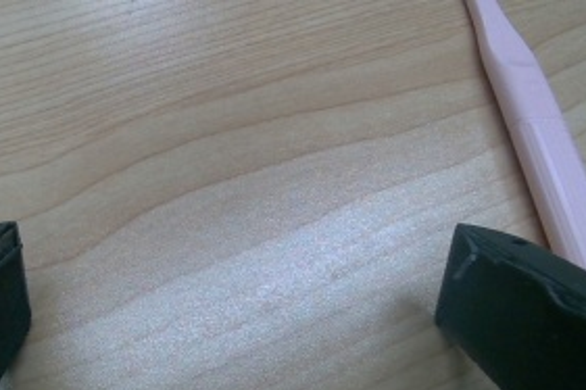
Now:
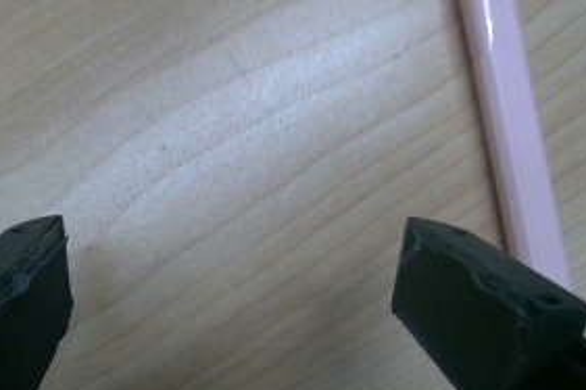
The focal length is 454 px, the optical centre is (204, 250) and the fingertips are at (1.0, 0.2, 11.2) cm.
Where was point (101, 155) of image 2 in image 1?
[109, 171]
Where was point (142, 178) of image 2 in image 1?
[149, 196]
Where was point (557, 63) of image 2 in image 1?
out of view
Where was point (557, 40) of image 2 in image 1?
out of view
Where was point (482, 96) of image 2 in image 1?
[526, 166]
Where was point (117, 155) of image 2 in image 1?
[126, 173]
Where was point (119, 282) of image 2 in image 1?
[104, 297]
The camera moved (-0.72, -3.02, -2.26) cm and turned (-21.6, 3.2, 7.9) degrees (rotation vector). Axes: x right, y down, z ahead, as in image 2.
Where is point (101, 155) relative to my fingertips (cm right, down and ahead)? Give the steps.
Match in image 1: (109, 171)
Lens distortion: small
Corrected for the turn = (109, 171) rotated by (21.6, -3.2, -7.9) degrees = (41, -11)
Shift in y = -11 - 155 = -166 px
Pixels from centre = -11 - 250 = -261 px
Depth = (focal length * move down - pixels from centre * move ahead) / shift = (454 * (-3.02) - (-261) * (-2.26)) / (-166) = (-1371.08 - 589.86) / (-166) = -1960.94 / (-166) = 11.8 cm
Right of the camera = (x - centre x) * depth / focal length = (101 - 204) * 11.8 / 454 = -2.7 cm
Down from the camera = (y - centre y) * depth / focal length = (155 - 250) * 11.8 / 454 = -2.5 cm
Offset = (right, down, depth) - fingertips = (-2.7, -2.5, 11.8) - (1.0, 0.2, 11.2) = (-3.7, -2.7, 0.6) cm
Would closing now pinch that exact spot? no
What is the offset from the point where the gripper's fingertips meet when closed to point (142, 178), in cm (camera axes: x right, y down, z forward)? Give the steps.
Match in image 1: (149, 196)
Lens distortion: small
Corrected for the turn = (149, 196) rotated by (21.6, -3.2, -7.9) degrees = (93, 16)
Shift in y = 16 - 178 = -162 px
Pixels from centre = 16 - 250 = -234 px
Depth = (focal length * move down - pixels from centre * move ahead) / shift = (454 * (-3.02) - (-234) * (-2.26)) / (-162) = (-1371.08 - 528.84) / (-162) = -1899.92 / (-162) = 11.7 cm
Right of the camera = (x - centre x) * depth / focal length = (142 - 204) * 11.7 / 454 = -1.6 cm
Down from the camera = (y - centre y) * depth / focal length = (178 - 250) * 11.7 / 454 = -1.9 cm
Offset = (right, down, depth) - fingertips = (-1.6, -1.9, 11.7) - (1.0, 0.2, 11.2) = (-2.6, -2.1, 0.5) cm
Would closing now pinch that exact spot? no
